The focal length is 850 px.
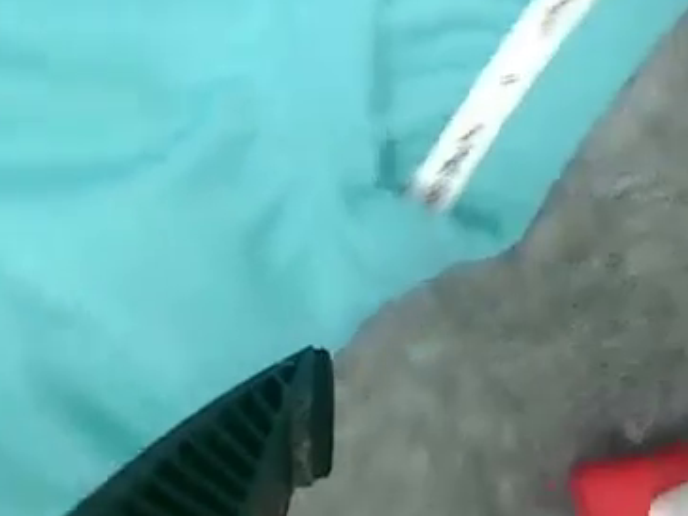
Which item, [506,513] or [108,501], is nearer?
[108,501]

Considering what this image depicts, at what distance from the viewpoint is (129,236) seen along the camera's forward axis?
6.88 inches

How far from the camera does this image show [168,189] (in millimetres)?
174

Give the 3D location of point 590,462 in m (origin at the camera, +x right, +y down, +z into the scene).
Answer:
(0.061, 0.051, 0.213)

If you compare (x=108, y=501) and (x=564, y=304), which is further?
(x=564, y=304)

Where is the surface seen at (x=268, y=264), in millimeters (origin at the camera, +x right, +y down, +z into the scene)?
(-16, 1, 183)

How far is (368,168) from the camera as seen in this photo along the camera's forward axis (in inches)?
7.11

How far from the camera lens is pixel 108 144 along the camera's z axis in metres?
0.169

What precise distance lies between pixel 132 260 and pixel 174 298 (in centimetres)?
1.2

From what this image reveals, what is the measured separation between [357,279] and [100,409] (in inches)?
2.42

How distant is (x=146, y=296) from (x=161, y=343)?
0.037 ft

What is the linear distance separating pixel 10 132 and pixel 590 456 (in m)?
0.153

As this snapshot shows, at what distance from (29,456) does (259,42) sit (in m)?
0.100

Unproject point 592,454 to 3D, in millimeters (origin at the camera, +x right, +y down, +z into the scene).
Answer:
(62, 49, 214)

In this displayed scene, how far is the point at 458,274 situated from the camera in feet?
0.631

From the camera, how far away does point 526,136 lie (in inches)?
7.32

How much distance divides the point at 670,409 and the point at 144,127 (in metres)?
0.144

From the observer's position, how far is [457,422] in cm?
20.3

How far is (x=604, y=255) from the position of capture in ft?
0.650

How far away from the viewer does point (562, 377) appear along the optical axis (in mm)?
206

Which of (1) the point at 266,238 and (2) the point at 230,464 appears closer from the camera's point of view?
(2) the point at 230,464
